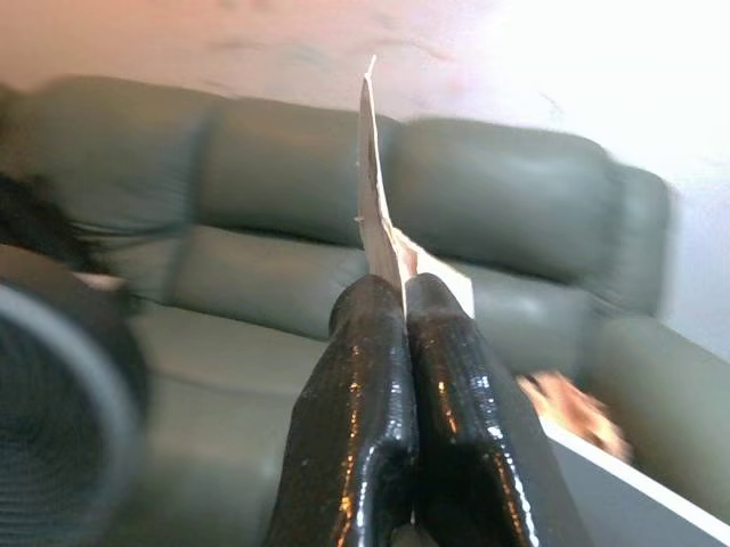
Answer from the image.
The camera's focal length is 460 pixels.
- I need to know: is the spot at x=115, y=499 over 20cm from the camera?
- yes
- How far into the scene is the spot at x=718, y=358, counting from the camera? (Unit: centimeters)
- approximately 87.5cm
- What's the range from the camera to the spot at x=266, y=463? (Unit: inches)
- approximately 26.8in
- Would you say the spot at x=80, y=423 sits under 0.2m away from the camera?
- no
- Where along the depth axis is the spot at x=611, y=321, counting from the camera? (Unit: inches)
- approximately 38.9in
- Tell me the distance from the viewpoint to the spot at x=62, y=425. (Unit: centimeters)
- approximately 34.3cm
